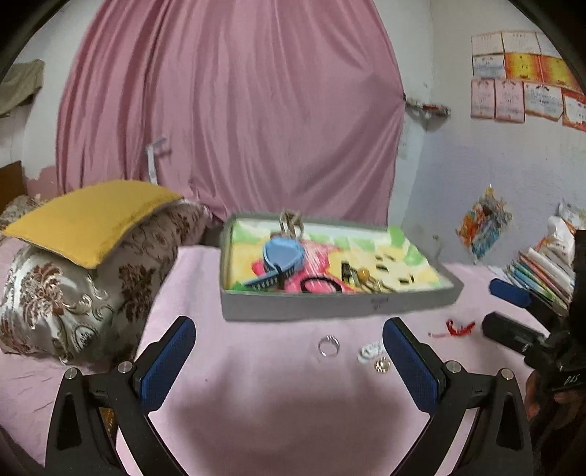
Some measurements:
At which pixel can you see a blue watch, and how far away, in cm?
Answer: (282, 256), 28.6 centimetres
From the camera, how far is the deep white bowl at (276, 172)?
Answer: Not in the image.
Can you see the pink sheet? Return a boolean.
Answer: True
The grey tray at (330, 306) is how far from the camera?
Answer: 21.8 centimetres.
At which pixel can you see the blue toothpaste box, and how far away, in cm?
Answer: Not in frame.
